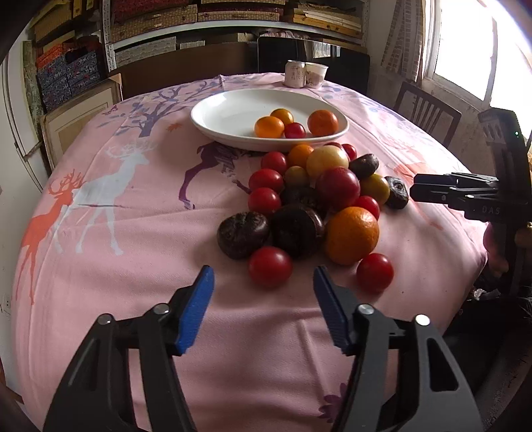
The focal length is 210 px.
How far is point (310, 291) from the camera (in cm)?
13.9
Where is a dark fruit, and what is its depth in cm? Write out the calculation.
Location: (242, 233)
Edges: (219, 246), (267, 222)
Size in pixels = √((267 - 219)² + (246 - 222)²) = 54 px
Physical size ≈ 4.1 cm
Distance from the camera = focal length · physical size / size in pixels = 210 · 4.1 / 54 = 15.9 cm
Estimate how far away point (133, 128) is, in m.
0.331
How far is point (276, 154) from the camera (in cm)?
21.4
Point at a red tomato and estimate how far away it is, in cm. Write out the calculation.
Location: (270, 264)
Edges: (250, 258), (290, 275)
Size in pixels = √((290 - 250)² + (275 - 258)²) = 43 px
Physical size ≈ 2.9 cm
Distance from the camera = focal length · physical size / size in pixels = 210 · 2.9 / 43 = 14.2 cm
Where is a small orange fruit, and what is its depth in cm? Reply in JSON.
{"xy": [351, 234], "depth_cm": 13.2}
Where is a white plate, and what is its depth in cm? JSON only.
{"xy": [226, 116], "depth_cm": 32.9}
